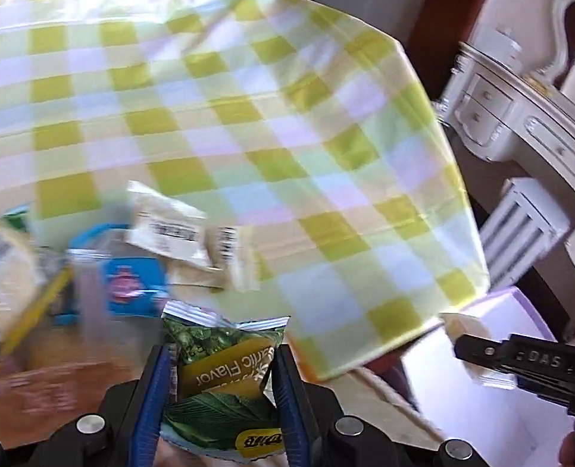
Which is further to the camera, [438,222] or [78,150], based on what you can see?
[438,222]

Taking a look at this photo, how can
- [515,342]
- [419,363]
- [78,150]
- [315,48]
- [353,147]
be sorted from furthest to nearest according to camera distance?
[315,48] > [353,147] > [419,363] > [78,150] > [515,342]

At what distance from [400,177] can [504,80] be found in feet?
3.828

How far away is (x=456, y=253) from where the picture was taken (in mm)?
406

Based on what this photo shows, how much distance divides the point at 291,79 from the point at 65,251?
0.400 meters

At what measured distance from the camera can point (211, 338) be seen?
11.4 centimetres

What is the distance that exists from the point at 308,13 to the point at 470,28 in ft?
4.028

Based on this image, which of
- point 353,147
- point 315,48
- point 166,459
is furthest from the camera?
point 315,48

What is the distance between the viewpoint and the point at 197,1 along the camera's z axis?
1.787 ft

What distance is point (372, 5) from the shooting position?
1793 mm

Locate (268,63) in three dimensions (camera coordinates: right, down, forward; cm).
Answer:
(-2.0, -26.2, 52.2)

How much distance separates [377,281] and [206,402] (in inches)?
10.07

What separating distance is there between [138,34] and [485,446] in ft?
2.583

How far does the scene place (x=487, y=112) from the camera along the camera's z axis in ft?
4.202

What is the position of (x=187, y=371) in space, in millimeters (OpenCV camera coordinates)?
(-30, 43, 106)

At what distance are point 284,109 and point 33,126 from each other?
0.324 m

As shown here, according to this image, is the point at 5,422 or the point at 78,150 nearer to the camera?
the point at 5,422

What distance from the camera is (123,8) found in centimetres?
47.6

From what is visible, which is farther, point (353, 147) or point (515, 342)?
point (353, 147)

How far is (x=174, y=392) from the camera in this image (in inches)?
4.01

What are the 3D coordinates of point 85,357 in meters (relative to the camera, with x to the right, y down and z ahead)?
(-0.115, 0.071, 0.180)

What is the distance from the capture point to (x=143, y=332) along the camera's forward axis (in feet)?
0.645

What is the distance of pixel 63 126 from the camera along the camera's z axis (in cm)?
35.2
